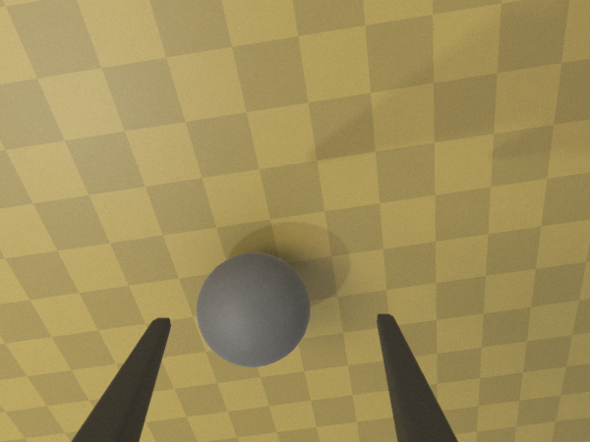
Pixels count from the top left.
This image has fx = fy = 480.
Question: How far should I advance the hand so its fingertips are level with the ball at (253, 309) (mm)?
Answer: Approx. 41 mm

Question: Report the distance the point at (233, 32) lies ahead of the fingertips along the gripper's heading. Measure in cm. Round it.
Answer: Approx. 9 cm

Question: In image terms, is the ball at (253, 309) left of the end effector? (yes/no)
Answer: Yes

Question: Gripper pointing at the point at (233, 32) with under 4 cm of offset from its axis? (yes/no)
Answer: No

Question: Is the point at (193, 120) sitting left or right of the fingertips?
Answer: Left

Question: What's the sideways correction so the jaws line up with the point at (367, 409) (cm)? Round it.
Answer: 5 cm to the right

